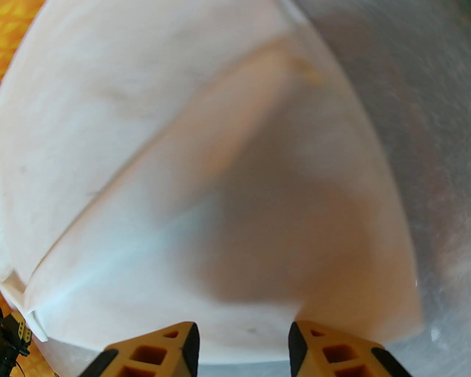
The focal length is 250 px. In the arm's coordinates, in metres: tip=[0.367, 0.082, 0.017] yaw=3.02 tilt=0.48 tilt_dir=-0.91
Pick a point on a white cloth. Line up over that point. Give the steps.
White cloth: pixel (182, 176)
Spot straight below the gripper: (249, 311)
Error right in the image ~ -0.029 m
Error up in the image ~ 0.057 m
Image right, in the arm's axes = (cos(yaw), sin(yaw)) = (cos(3.02), sin(3.02)) = (-0.993, 0.121)
Image up, in the arm's axes = (-sin(yaw), cos(yaw)) = (-0.121, -0.993)
Move = error right * image right + error up * image up = -0.029 * (-0.993, 0.121) + 0.057 * (-0.121, -0.993) = (0.022, -0.060) m
New position = tip + move = (0.367, 0.082) + (0.022, -0.060) = (0.389, 0.022) m
Distance to move = sqrt(0.022**2 + (-0.060)**2) = 0.064 m
Lined up before the move (within 0.02 m)? 0.064 >= 0.02, so no
